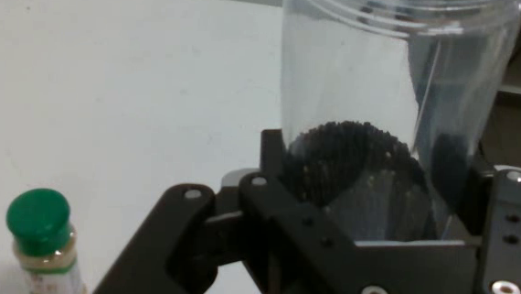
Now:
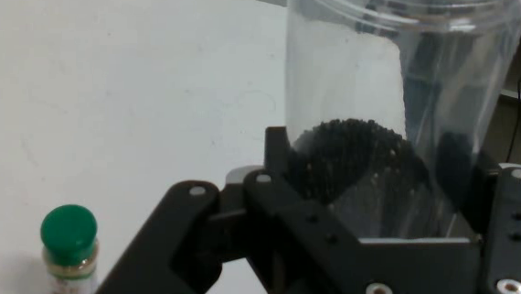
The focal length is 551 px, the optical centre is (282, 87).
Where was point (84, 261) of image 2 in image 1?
[58, 251]
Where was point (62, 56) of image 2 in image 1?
[52, 67]
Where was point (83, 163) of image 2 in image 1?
[72, 167]
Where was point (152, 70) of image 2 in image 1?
[145, 74]
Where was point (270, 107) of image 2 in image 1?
[271, 102]
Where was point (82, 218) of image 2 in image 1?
[53, 201]
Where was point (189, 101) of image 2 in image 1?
[185, 101]
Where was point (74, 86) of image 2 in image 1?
[64, 94]
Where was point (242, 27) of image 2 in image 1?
[240, 29]
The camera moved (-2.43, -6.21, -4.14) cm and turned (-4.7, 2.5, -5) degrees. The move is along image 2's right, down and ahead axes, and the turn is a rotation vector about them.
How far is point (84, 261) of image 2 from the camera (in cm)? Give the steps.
Match in image 1: (58, 251)
Lens distortion: small
Without the rotation = (58, 251) rotated by (4.7, -2.5, 5) degrees = (23, 185)
Disparity in y = 185 - 261 = -76 px
Pixels from centre = 185 - 87 = 98 px
Depth = (focal length · move down - pixels from centre · move ahead) / disparity = (551 · (-6.21) - 98 · (-4.14)) / (-76) = (-3421.71 - (-405.72)) / (-76) = -3015.99 / (-76) = 39.7 cm
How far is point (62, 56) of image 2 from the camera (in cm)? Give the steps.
Match in image 1: (52, 67)
Lens distortion: small
Without the rotation = (52, 67) rotated by (4.7, -2.5, 5) degrees = (26, -1)
Disparity in y = -1 - 56 = -57 px
Pixels from centre = -1 - 87 = -88 px
Depth = (focal length · move down - pixels from centre · move ahead) / disparity = (551 · (-6.21) - (-88) · (-4.14)) / (-57) = (-3421.71 - 364.32) / (-57) = -3786.03 / (-57) = 66.4 cm
